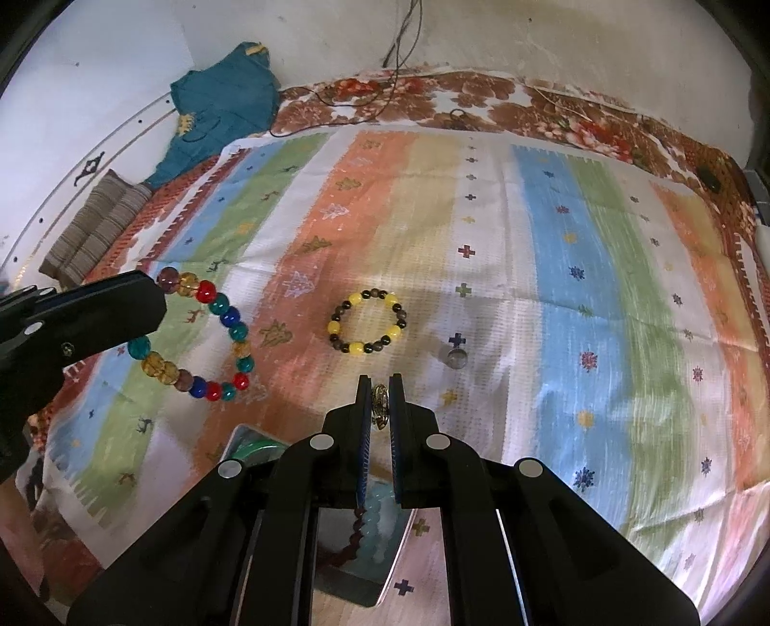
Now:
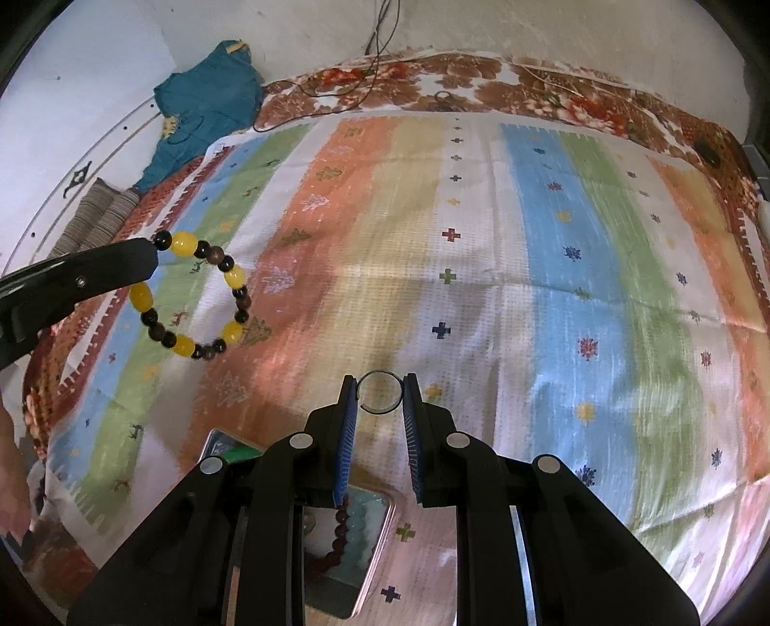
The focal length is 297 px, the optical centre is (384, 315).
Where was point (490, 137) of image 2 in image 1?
[502, 159]
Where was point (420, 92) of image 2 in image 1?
[436, 109]
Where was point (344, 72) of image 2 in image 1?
[361, 84]
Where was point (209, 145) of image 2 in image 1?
[224, 145]
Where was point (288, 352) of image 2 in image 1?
[310, 355]
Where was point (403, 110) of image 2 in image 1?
[419, 126]
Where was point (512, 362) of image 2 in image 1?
[521, 371]
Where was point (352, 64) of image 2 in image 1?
[370, 76]
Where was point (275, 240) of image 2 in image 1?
[296, 245]
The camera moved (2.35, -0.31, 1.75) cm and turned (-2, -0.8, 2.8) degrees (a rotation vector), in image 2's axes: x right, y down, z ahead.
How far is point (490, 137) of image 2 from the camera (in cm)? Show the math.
In image 1: (502, 159)
Lens distortion: too large to triangulate
Depth ≈ 41.8 cm
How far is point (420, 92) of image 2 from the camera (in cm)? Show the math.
In image 1: (436, 109)
Lens distortion: too large to triangulate
Depth ≈ 54.2 cm
